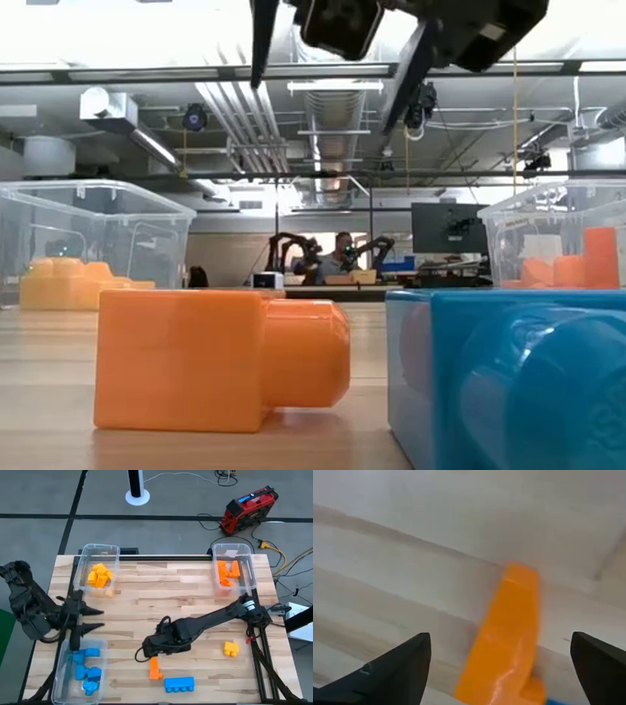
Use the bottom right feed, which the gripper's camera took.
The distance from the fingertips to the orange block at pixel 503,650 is 3.8 centimeters.
